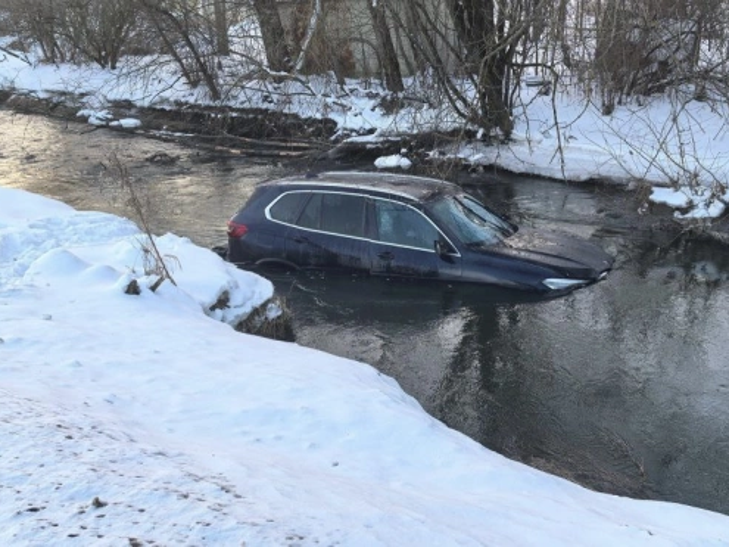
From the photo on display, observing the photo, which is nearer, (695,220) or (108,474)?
(108,474)

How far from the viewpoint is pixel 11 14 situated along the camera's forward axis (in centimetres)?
3602

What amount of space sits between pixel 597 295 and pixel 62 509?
7.72 m

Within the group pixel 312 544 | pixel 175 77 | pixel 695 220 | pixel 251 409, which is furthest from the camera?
pixel 175 77

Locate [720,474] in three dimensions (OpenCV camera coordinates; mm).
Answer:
(2952, 1659, 6558)

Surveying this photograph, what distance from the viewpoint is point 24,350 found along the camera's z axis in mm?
6520

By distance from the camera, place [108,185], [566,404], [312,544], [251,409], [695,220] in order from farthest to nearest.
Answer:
1. [108,185]
2. [695,220]
3. [566,404]
4. [251,409]
5. [312,544]

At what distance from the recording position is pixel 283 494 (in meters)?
4.20

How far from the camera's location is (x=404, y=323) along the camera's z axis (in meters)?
9.65

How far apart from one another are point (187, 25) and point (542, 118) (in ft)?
39.1

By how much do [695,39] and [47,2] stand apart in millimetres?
26423

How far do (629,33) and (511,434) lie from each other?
14.9 m

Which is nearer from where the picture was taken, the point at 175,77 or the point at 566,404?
the point at 566,404

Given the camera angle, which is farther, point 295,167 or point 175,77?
point 175,77

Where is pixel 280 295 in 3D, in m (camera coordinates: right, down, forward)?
(-1.07, 0.28, 10.33)

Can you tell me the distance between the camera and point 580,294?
32.5ft

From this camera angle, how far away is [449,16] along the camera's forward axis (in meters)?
19.7

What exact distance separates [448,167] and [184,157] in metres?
7.55

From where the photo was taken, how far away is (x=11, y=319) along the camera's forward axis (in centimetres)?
717

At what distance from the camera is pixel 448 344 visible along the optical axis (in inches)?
361

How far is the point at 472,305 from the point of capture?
9.82 meters

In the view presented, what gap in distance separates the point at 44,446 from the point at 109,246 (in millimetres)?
6135

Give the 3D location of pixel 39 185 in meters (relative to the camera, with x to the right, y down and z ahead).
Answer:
(-7.39, -2.01, 18.54)
